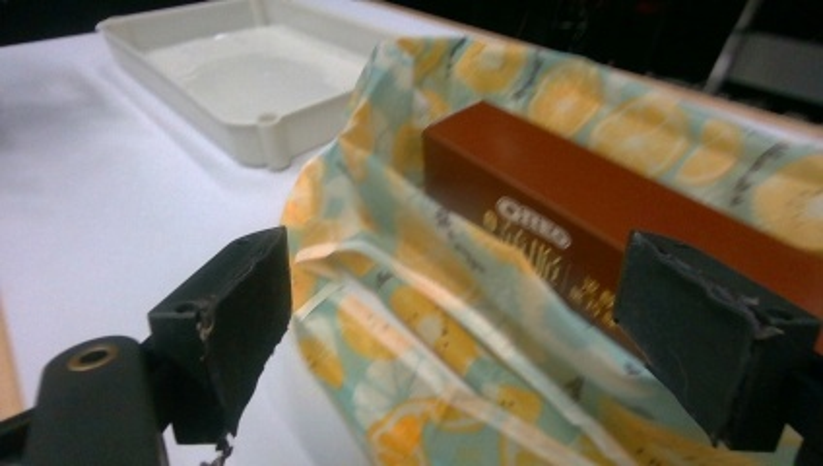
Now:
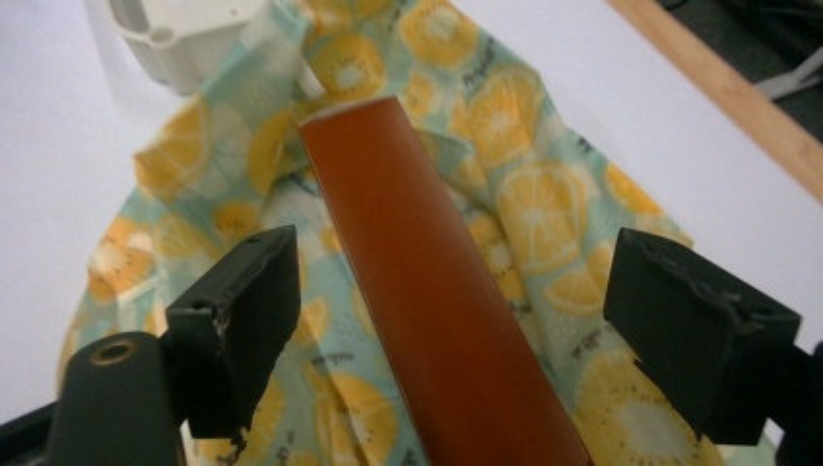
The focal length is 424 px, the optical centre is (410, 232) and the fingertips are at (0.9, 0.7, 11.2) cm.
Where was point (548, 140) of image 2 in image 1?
[617, 91]
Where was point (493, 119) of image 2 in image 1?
[557, 105]
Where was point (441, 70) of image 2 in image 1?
[495, 95]
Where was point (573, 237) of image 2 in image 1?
[678, 135]
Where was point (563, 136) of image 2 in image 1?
[628, 83]
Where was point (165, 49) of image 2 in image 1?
[271, 127]
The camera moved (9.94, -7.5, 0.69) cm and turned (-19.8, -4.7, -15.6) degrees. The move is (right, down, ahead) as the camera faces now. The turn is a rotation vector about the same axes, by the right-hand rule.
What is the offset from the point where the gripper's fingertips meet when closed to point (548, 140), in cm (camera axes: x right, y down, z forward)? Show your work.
Match in image 1: (617, 91)
Lens distortion: small
With the camera's turn undone = (617, 91) rotated by (19.8, 4.7, 15.6) degrees = (766, -25)
Shift in x = 766 - 548 = 218 px
Pixels from centre = 766 - 410 = 356 px
Depth = (focal length * move right - pixels from centre * move ahead) / shift = (424 * 9.94 - 356 * 0.69) / 218 = (4214.56 - 245.64) / 218 = 3968.92 / 218 = 18.2 cm
Right of the camera = (x - centre x) * depth / focal length = (548 - 410) * 18.2 / 424 = 5.9 cm
Down from the camera = (y - centre y) * depth / focal length = (140 - 232) * 18.2 / 424 = -3.9 cm
Offset = (right, down, depth) - fingertips = (5.9, -3.9, 18.2) - (0.9, 0.7, 11.2) = (5.0, -4.6, 7.0) cm
Between the fingers? no
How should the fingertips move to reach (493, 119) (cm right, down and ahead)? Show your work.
Match in image 1: (557, 105)
Lens distortion: small
With the camera's turn undone = (557, 105) rotated by (19.8, 4.7, 15.6) degrees = (685, -25)
Shift in x = 685 - 493 = 192 px
Pixels from centre = 685 - 410 = 275 px
Depth = (focal length * move right - pixels from centre * move ahead) / shift = (424 * 9.94 - 275 * 0.69) / 192 = (4214.56 - 189.75) / 192 = 4024.81 / 192 = 21.0 cm
Right of the camera = (x - centre x) * depth / focal length = (493 - 410) * 21.0 / 424 = 4.1 cm
Down from the camera = (y - centre y) * depth / focal length = (119 - 232) * 21.0 / 424 = -5.6 cm
Offset = (right, down, depth) - fingertips = (4.1, -5.6, 21.0) - (0.9, 0.7, 11.2) = (3.2, -6.3, 9.8) cm
Between the fingers? no
